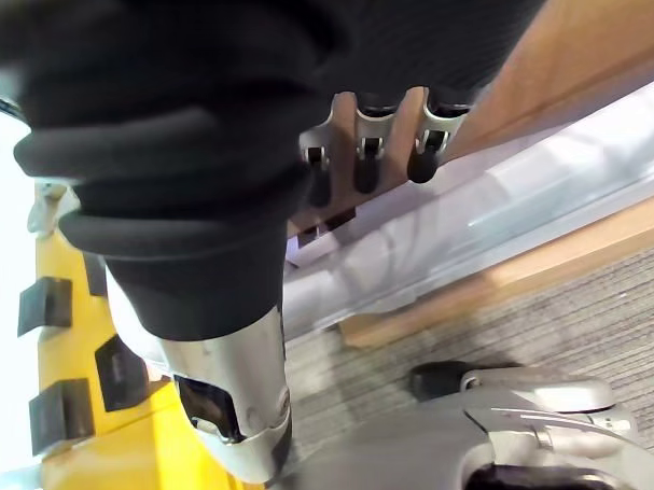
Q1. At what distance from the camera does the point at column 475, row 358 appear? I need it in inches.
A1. 21.0 inches.

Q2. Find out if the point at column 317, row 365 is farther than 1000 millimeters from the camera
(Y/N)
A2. N.

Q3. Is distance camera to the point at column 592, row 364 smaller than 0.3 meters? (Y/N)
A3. N.

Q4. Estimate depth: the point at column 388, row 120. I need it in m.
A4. 0.132 meters.

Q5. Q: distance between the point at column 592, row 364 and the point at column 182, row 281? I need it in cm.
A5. 61.3 centimeters.

